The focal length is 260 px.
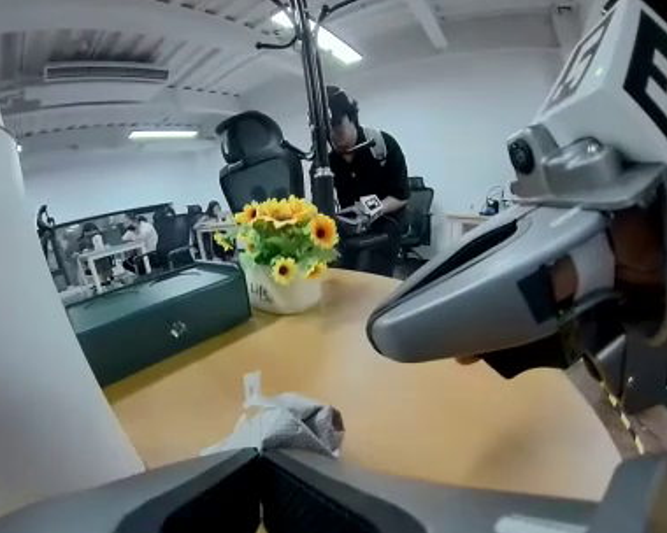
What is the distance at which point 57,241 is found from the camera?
2942 mm

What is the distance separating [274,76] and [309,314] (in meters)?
4.221

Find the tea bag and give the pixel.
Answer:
(283, 423)

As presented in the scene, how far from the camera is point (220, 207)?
4065 millimetres

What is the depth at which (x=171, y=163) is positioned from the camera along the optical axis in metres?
4.131

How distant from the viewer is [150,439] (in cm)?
14.5

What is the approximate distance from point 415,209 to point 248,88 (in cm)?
302.2

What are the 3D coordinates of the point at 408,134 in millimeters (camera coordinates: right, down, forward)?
(939, -1592, 3235)

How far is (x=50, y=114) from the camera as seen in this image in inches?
82.99

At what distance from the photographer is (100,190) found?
3.283 metres

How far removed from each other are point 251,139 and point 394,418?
98.6 cm

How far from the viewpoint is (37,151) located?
7.820 feet

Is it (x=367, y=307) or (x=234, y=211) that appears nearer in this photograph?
(x=367, y=307)

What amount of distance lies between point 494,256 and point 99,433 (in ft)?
0.653

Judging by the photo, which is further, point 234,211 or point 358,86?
point 358,86

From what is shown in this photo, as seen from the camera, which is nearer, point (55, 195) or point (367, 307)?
point (367, 307)

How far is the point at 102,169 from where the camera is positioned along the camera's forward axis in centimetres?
325.1

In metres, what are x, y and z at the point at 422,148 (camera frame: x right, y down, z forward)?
(1.083, -1.405, 3.211)
